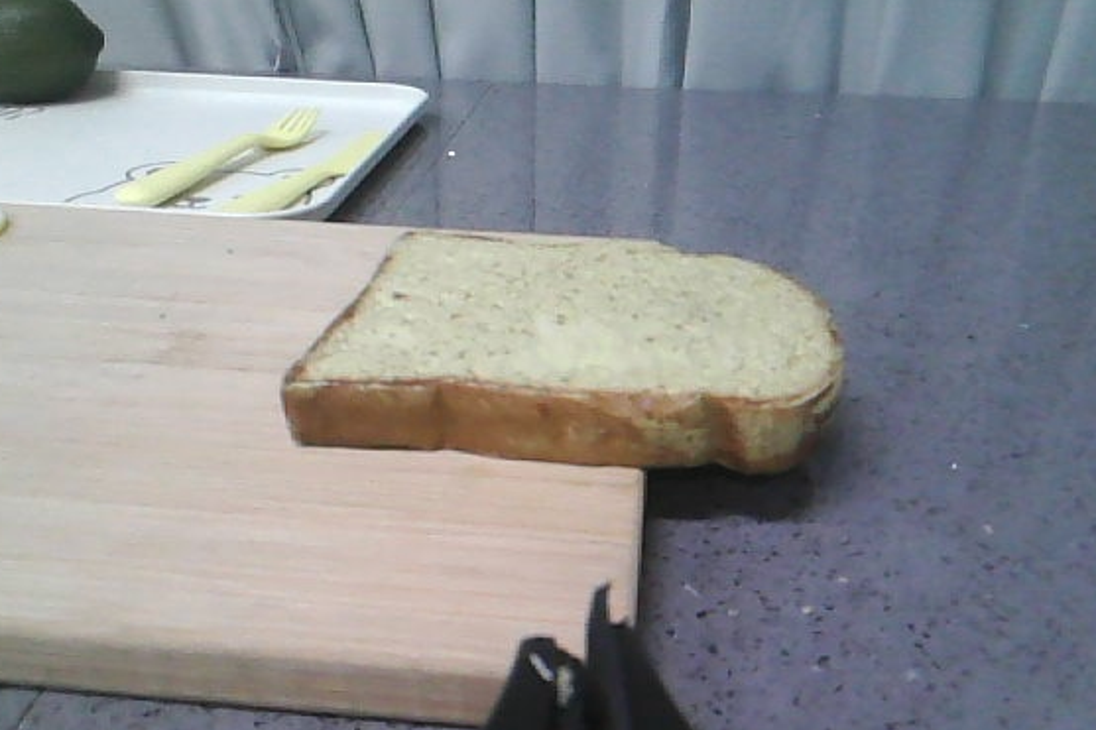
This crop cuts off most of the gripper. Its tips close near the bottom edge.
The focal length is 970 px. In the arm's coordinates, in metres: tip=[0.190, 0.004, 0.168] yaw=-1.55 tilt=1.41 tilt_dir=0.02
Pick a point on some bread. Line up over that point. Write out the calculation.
Bread: at (597, 351)
Spot straight below the gripper: below the image
Offset right in the image ≈ 0.005 m
Offset up in the image ≈ 0.156 m
Image right, in the arm's axes = (cos(yaw), sin(yaw)) = (cos(-1.55), sin(-1.55)) = (0.021, -1.000)
Image up, in the arm's axes = (-sin(yaw), cos(yaw)) = (1.000, 0.021)
Move = offset right × image right + offset up × image up = 0.005 × (0.021, -1.000) + 0.156 × (1.000, 0.021) = (0.156, -0.002) m
Goal = tip + move = (0.190, 0.004) + (0.156, -0.002) = (0.346, 0.002) m
Distance to move = √(0.156² + (-0.002)²) = 0.156 m
Already lined up (within 0.02 m)? 0.156 ≥ 0.02, so no
